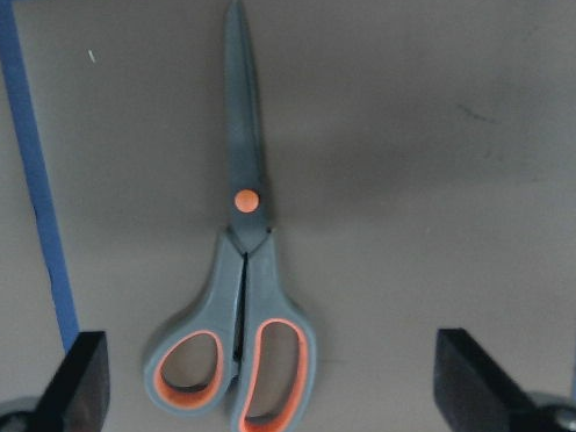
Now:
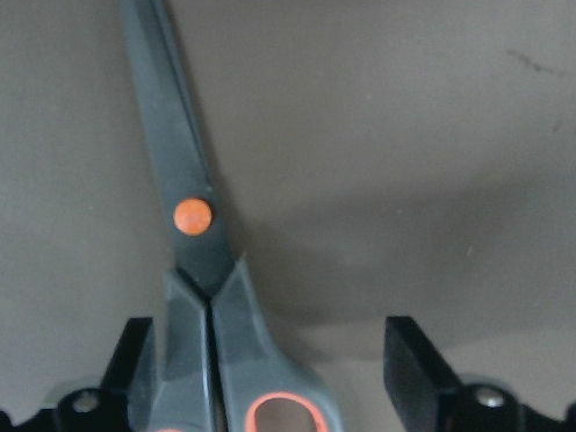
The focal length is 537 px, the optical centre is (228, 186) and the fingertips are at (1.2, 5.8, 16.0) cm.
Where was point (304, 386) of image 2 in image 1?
[297, 316]
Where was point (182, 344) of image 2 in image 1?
[225, 278]
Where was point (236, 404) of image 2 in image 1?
[251, 322]
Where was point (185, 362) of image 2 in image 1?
[224, 290]
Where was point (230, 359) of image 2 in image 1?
[253, 295]
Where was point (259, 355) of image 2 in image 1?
[272, 295]
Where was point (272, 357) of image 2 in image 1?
[280, 297]
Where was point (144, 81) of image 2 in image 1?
[231, 117]
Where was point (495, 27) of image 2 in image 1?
[449, 89]
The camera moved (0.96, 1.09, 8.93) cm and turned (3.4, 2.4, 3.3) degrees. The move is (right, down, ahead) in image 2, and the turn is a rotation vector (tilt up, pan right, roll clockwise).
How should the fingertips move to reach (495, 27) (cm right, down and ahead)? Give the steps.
Match in image 1: (449, 89)
Lens distortion: small
Corrected for the turn = (449, 89) rotated by (-3.4, -2.4, -3.3) degrees = (416, 111)
Shift in y = 111 - 27 = 84 px
Pixels from centre = 111 - 186 = -75 px
Depth = (focal length × move down - pixels from centre × move ahead) / shift = (537 × 1.09 - (-75) × 8.93) / 84 = (585.33 - (-669.75)) / 84 = 1255.08 / 84 = 14.9 cm
Right of the camera = (x - centre x) × depth / focal length = (495 - 228) × 14.9 / 537 = 7.4 cm
Down from the camera = (y - centre y) × depth / focal length = (27 - 186) × 14.9 / 537 = -4.4 cm
From the fingertips = (right, down, depth) - fingertips = (7.4, -4.4, 14.9) - (1.2, 5.8, 16.0) = (6.2, -10.2, -1.1) cm
Between the fingers? no
